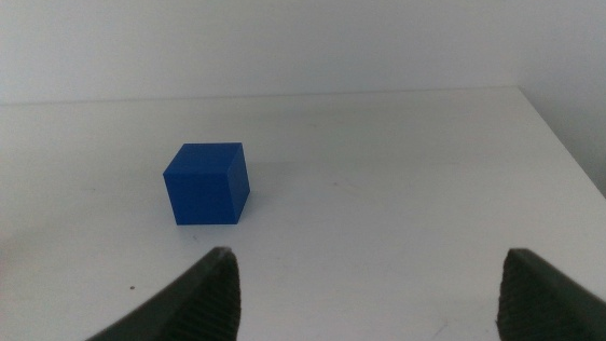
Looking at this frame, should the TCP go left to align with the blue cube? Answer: Yes.
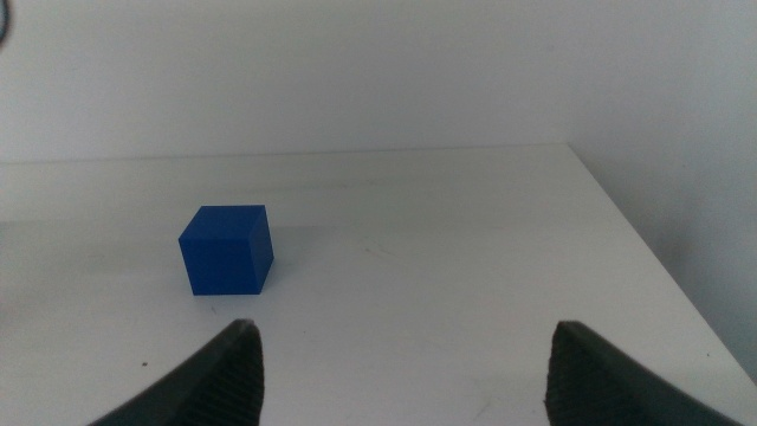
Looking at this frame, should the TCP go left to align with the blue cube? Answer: Yes.
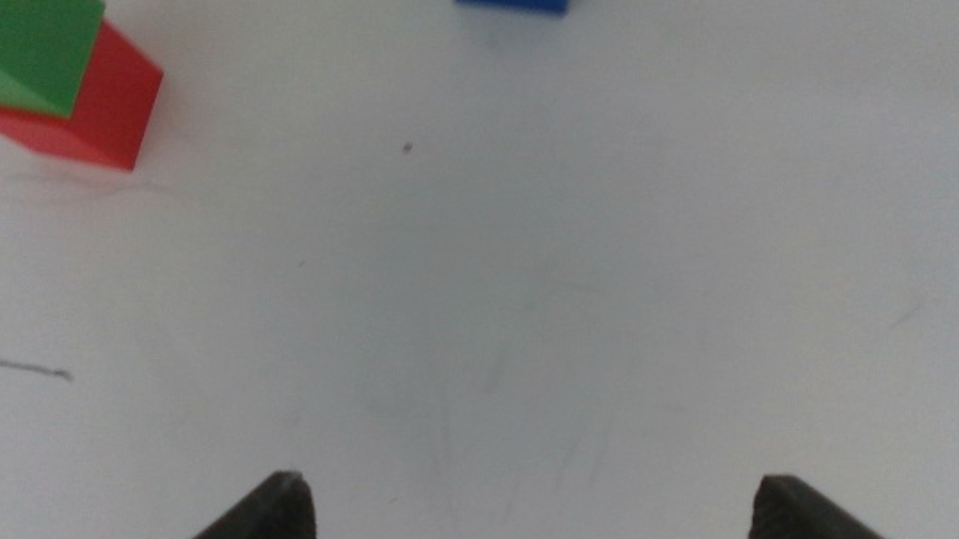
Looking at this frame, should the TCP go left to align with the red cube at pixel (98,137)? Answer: Yes.
